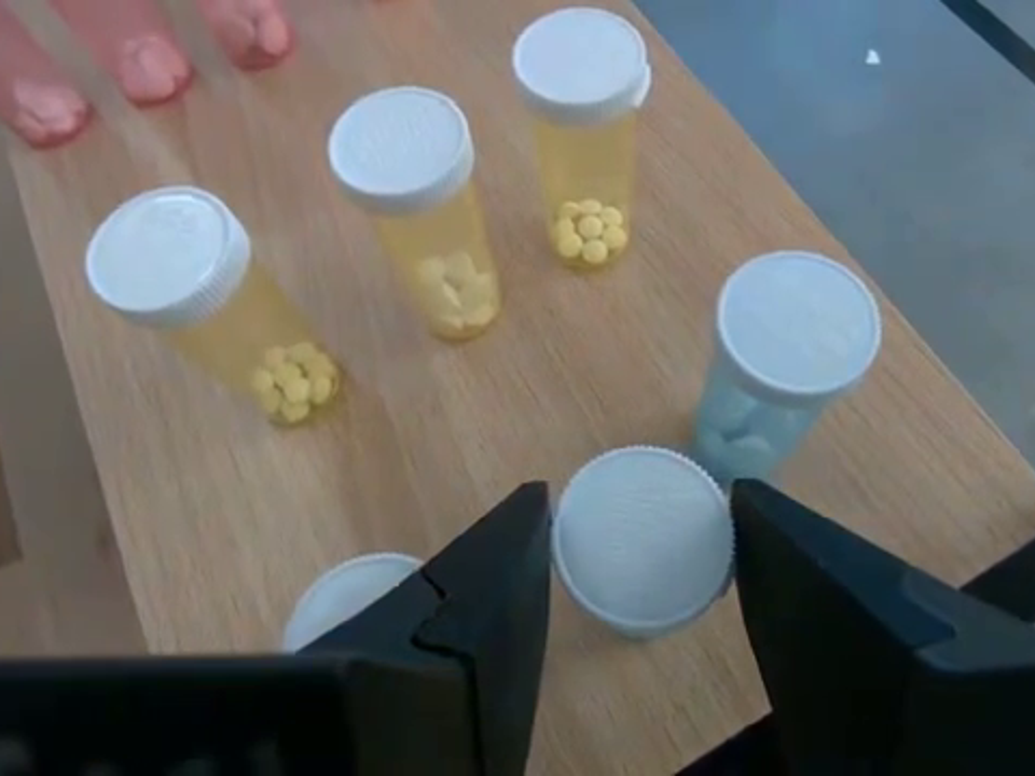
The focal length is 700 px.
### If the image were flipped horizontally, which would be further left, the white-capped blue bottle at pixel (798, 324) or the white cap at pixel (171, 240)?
the white-capped blue bottle

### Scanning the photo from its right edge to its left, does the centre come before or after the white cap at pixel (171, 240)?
before

